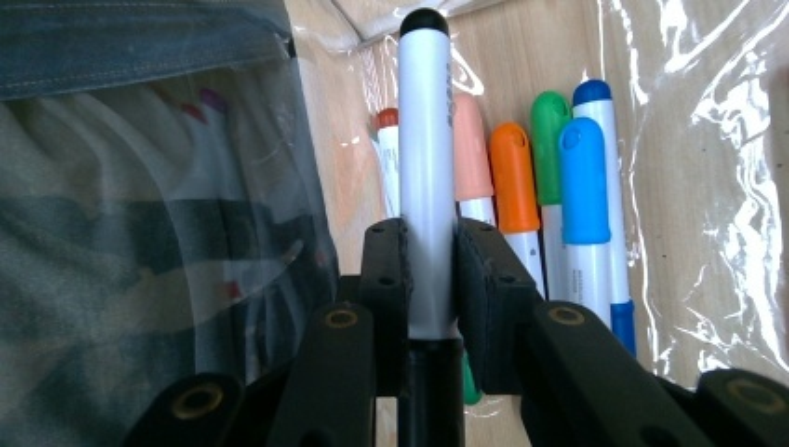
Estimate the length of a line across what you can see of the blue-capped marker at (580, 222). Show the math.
Actual span: about 1.6 cm
Endpoints: (562, 223), (606, 222)
Span in pixels = sqrt((606 - 562)^2 + (223 - 222)^2) = 44 px
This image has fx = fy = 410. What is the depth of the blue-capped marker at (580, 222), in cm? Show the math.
Distance = focal length * actual span / span in pixels = 410 * 1.6 / 44 = 14.9 cm
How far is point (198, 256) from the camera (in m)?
0.217
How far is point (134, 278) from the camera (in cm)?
20.2
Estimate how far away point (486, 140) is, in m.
0.185
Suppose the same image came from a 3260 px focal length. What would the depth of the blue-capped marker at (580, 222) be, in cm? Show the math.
Distance = focal length * actual span / span in pixels = 3260 * 1.6 / 44 = 118.5 cm
